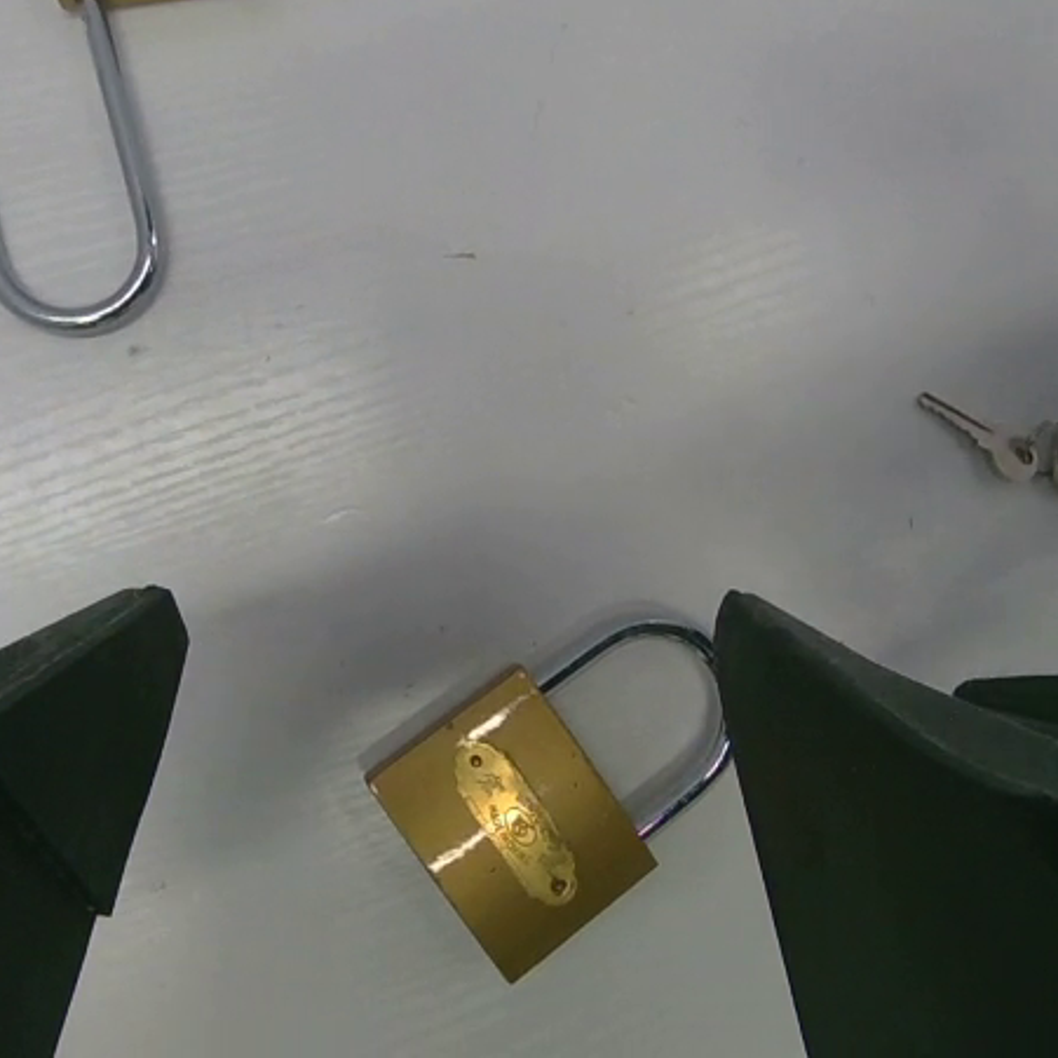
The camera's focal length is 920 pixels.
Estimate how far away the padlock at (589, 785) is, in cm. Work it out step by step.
Physical span ≈ 6.5 cm
Endpoints: (506, 673), (650, 867)
Span in pixels = √((650 - 506)² + (867 - 673)²) = 242 px
Distance from the camera = focal length × physical span / span in pixels = 920 × 6.5 / 242 = 24.7 cm
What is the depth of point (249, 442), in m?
0.240
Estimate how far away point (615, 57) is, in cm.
26.3
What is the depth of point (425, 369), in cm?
24.9
